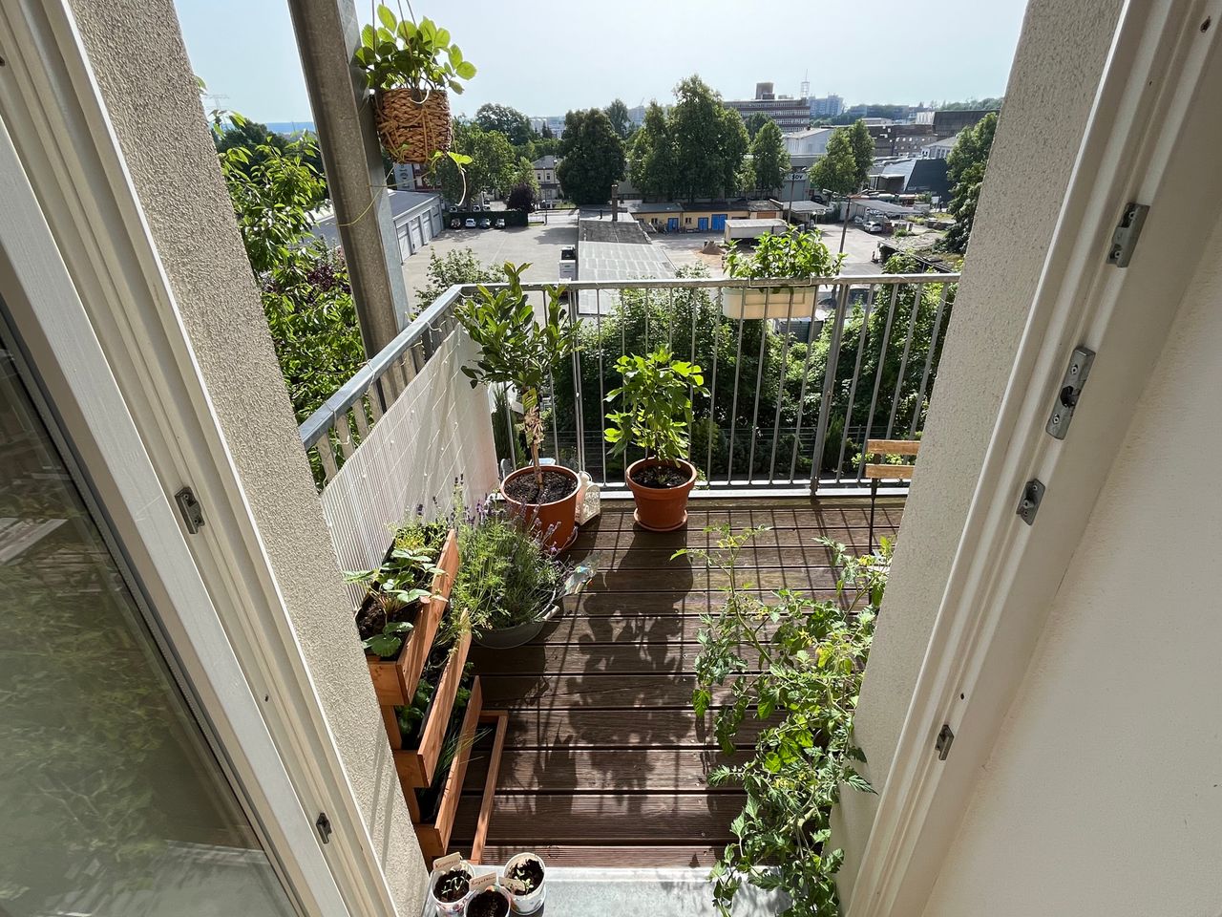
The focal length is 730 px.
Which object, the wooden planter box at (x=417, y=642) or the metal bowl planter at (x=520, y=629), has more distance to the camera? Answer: metal bowl planter
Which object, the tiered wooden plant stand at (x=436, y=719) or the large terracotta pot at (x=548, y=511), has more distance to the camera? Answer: large terracotta pot
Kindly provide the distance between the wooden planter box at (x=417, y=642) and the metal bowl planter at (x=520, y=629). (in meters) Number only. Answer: 0.607
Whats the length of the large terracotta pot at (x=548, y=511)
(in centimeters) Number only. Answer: 30.0
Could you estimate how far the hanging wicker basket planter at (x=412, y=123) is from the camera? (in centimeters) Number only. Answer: 194.5
